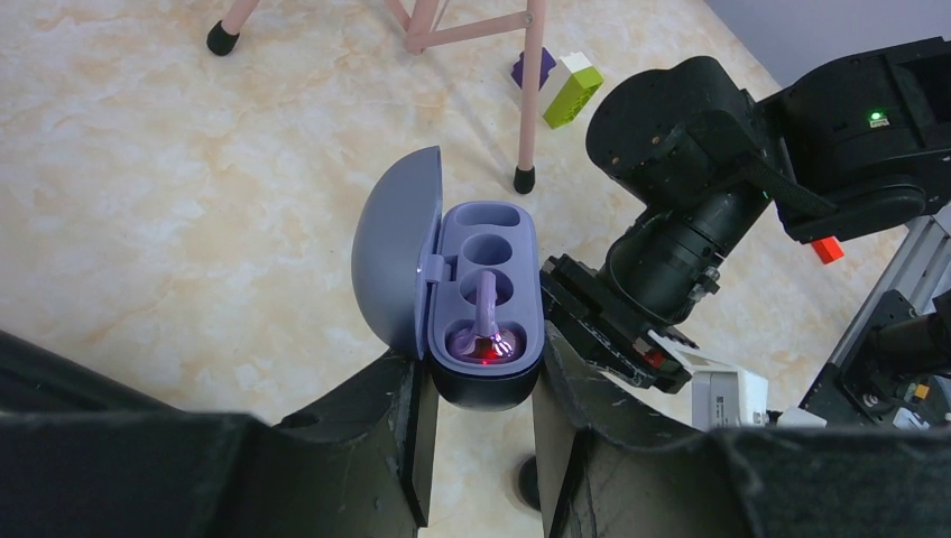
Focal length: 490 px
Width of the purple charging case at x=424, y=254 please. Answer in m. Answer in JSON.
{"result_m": 0.05}
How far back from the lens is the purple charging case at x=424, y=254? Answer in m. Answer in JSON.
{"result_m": 0.10}
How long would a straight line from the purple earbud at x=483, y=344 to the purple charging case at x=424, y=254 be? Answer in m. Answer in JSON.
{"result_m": 0.02}
